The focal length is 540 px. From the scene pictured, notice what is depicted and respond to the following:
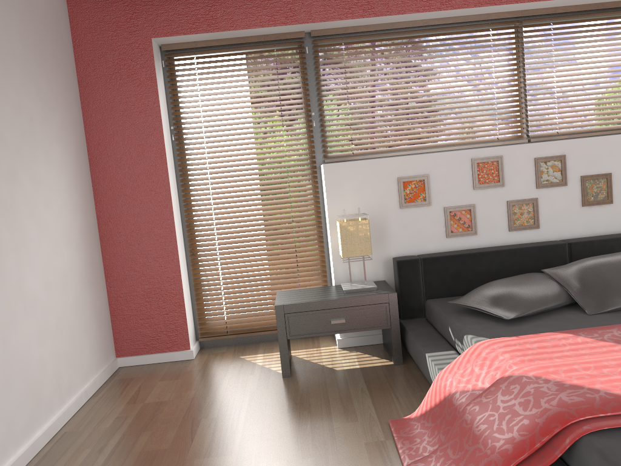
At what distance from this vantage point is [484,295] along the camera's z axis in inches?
111

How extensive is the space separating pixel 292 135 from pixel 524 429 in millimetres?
2509

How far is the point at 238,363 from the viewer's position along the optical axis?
3.41 metres

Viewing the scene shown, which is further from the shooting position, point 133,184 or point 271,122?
point 271,122

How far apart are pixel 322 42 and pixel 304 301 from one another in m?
1.79

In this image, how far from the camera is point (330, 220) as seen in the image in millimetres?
3458

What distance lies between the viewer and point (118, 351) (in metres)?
3.59

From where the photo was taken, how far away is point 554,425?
158cm

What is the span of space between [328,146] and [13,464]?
2519 mm

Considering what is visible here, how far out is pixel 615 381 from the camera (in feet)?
5.71

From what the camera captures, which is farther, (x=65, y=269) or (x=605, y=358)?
(x=65, y=269)

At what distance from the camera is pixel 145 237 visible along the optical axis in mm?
3531

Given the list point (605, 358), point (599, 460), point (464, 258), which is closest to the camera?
point (599, 460)

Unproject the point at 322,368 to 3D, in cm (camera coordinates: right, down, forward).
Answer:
(7, 80, 318)

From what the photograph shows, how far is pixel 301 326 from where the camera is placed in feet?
10.1

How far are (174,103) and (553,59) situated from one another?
2609 millimetres

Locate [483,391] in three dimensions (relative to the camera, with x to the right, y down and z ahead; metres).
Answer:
(0.64, 0.58, 1.97)

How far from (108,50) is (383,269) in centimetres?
225

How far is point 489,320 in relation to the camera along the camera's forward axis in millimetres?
2731

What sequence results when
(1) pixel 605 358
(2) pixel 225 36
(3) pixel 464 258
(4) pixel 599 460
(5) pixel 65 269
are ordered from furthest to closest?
(2) pixel 225 36 → (3) pixel 464 258 → (5) pixel 65 269 → (1) pixel 605 358 → (4) pixel 599 460

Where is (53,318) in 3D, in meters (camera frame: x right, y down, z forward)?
(-1.32, 0.44, 2.77)

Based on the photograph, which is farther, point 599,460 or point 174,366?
point 174,366

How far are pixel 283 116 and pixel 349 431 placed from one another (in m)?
2.19
